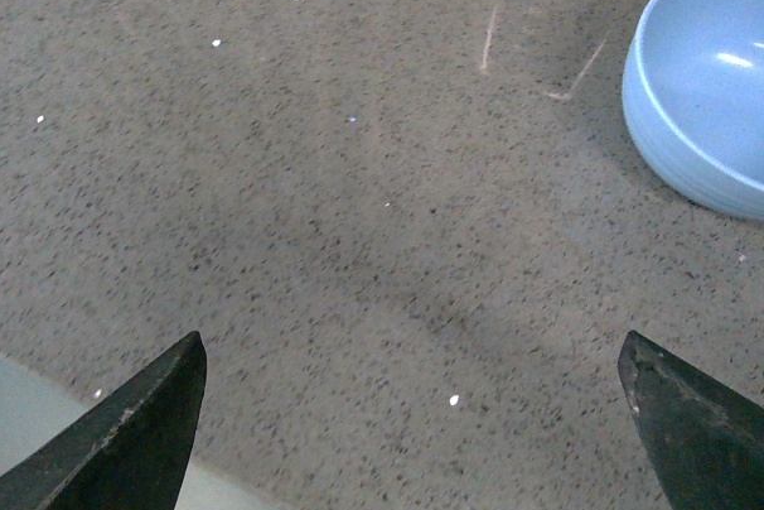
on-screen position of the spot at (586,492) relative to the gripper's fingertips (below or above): below
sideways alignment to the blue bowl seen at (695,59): right: 18.2 centimeters
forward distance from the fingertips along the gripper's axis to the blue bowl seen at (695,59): 21.9 centimeters
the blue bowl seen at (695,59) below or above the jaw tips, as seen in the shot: above
